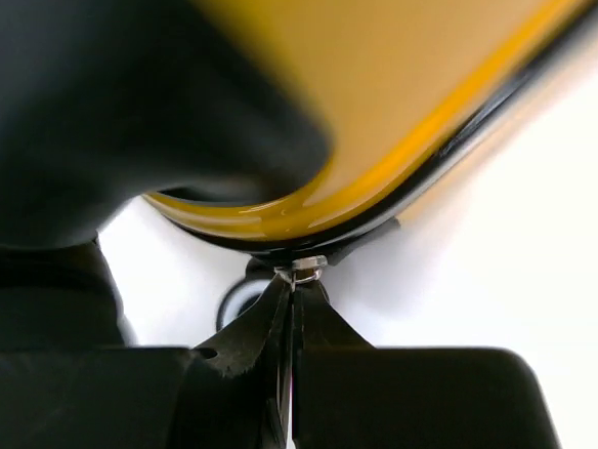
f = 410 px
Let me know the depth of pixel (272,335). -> It's about 8.4 cm away.
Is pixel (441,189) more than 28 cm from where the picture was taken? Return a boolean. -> false
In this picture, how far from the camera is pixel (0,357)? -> 3.5 cm.
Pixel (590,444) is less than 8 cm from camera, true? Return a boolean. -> false
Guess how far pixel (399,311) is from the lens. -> That's 22.3 cm.
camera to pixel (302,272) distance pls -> Its depth is about 13.6 cm.
